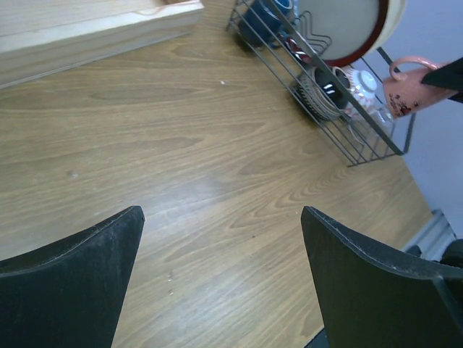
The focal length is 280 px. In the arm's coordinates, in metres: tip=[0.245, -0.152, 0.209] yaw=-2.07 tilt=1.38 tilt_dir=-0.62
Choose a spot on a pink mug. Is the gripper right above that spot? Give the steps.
Pink mug: pixel (407, 96)
Where the gripper would land: (133, 267)
Error right in the picture ≈ 0.319 m
Error up in the picture ≈ 0.246 m
Picture right, in the arm's axes = (cos(yaw), sin(yaw)) = (cos(-2.07), sin(-2.07)) = (-0.479, -0.878)
Picture up, in the arm's axes = (-sin(yaw), cos(yaw)) = (0.878, -0.479)
Move = error right · picture right + error up · picture up = 0.319 · (-0.479, -0.878) + 0.246 · (0.878, -0.479) = (0.063, -0.398) m
New position = tip + move = (0.245, -0.152) + (0.063, -0.398) = (0.308, -0.550) m
Distance to move = √(0.063² + (-0.398)²) = 0.403 m
Lined up (within 0.02 m)? 0.403 ≥ 0.02, so no
